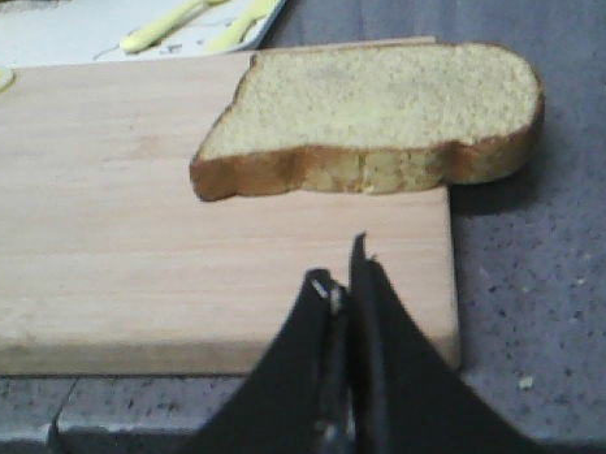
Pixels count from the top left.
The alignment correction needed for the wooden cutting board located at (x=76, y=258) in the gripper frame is 10.0 cm to the left and 5.4 cm down.
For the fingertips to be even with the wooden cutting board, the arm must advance 11.0 cm.
